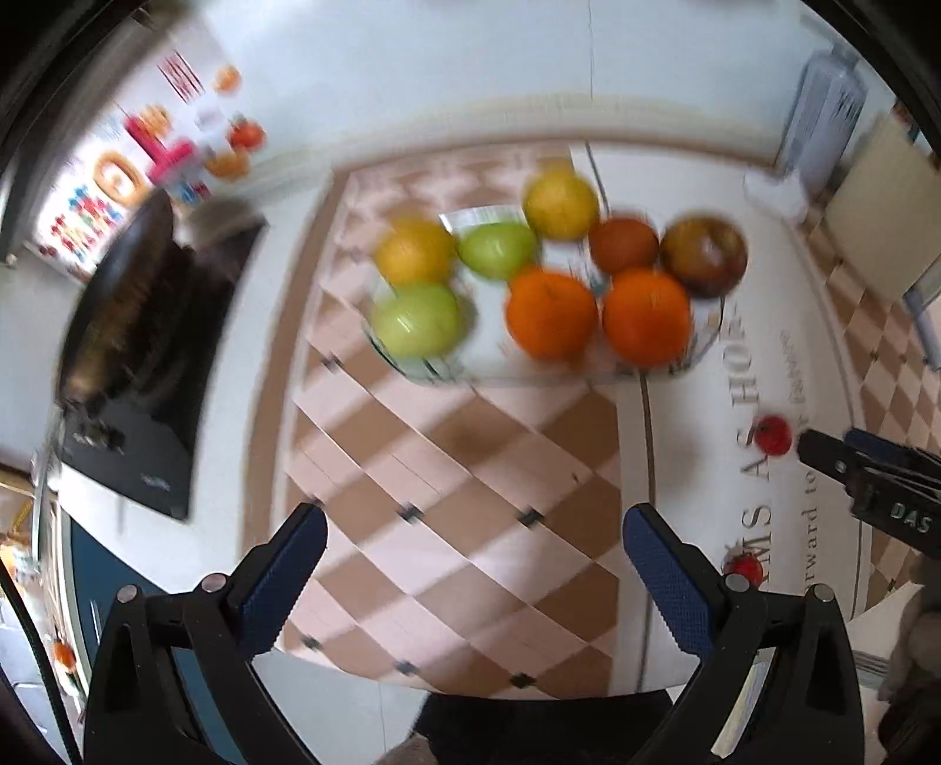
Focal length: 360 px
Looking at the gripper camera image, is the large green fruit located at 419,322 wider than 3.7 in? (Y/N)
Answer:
N
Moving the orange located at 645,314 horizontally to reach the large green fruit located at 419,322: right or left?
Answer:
left
